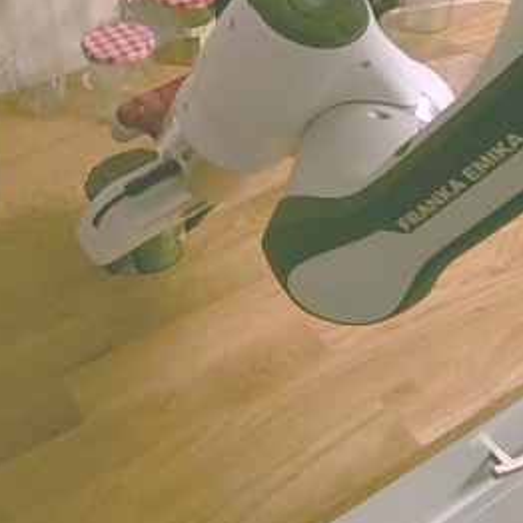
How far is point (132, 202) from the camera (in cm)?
54.9
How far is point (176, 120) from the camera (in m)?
0.541
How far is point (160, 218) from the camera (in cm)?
58.9
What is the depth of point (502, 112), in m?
0.338
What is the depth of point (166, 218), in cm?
59.7
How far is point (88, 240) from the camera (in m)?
0.583
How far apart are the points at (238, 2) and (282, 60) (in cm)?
4.8
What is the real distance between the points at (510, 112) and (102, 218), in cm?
29.2
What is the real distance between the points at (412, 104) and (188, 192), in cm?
17.8
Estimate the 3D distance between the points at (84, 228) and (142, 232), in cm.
4.3
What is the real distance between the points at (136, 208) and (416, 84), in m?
0.204
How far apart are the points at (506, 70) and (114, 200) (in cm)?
27.8
